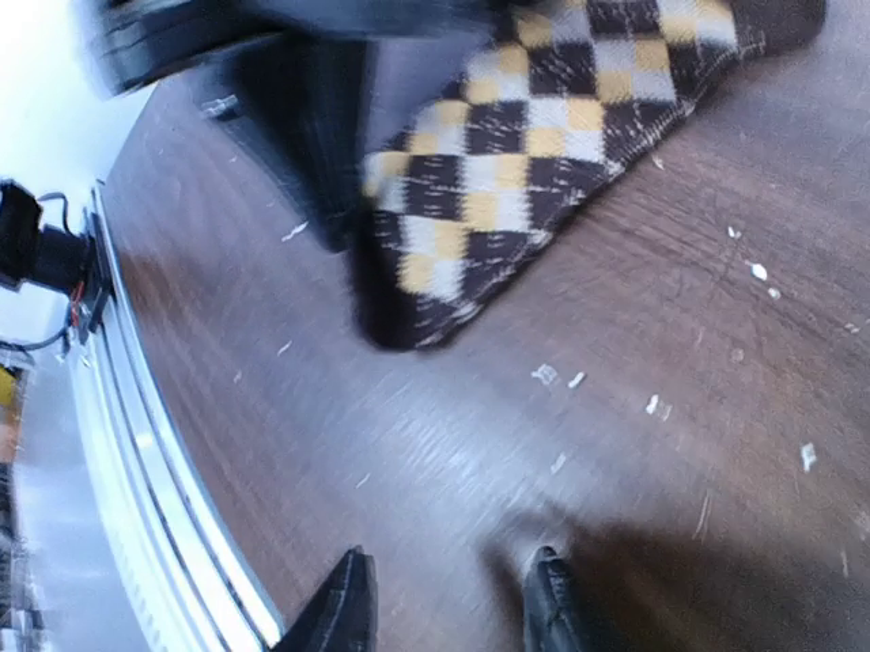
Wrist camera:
Operator: In which direction and by how much should the end effector translate sideways to align with the patterned fabric at pixel (578, 87), in mm? Digits only. Count left as positive.
Robot: -40
Operator: Work out whether, in its camera frame, the gripper shifts up or down to point straight at the patterned fabric at pixel (578, 87).
Robot: up
